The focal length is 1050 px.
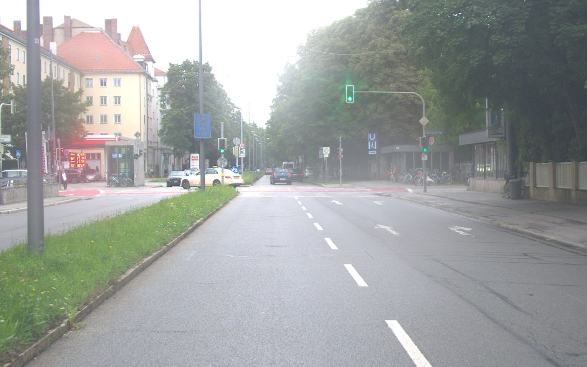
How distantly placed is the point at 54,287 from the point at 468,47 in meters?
22.0

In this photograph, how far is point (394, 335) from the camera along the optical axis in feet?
30.9

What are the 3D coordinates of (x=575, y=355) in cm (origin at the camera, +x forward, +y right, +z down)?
(851, 231, 142)

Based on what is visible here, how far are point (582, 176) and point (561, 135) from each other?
295 cm

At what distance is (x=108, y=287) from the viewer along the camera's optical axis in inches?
457

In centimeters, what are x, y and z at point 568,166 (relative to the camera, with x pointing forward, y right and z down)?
(3745, 991, -46)

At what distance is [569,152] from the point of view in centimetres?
3689

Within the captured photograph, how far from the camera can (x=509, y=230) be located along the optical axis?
2608 centimetres

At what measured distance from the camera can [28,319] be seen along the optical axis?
322 inches

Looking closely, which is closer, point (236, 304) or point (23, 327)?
point (23, 327)

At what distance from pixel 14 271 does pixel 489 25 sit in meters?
19.8

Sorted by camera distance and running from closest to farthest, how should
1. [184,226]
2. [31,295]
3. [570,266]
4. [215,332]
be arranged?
[31,295] < [215,332] < [570,266] < [184,226]

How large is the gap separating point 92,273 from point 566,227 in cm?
1683

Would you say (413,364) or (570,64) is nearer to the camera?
(413,364)

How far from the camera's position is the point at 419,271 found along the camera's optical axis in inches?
598

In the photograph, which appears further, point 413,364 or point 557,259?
point 557,259

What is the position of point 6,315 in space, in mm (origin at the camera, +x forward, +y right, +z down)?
(8411, -2289, 1082)

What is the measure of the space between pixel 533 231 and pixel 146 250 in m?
13.2

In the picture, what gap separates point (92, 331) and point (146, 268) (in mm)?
4946

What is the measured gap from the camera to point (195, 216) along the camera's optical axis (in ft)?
80.0

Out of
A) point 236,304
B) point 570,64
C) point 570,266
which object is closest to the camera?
point 236,304

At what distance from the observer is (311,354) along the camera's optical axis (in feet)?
28.2

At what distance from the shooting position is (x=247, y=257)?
17.4 meters
